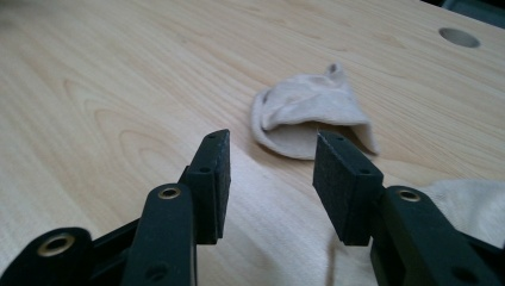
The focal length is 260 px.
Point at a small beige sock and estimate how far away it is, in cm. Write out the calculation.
Position in the image: (309, 104)
Edges: (256, 139), (358, 107)
Apparent size = √((358 − 256)² + (139 − 107)²) = 107 px
Real size ≈ 7.6 cm
Distance = focal length × real size / apparent size = 260 × 7.6 / 107 = 18.5 cm
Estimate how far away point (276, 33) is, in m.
0.280
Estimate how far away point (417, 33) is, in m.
0.321
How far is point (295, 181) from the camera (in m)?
0.161
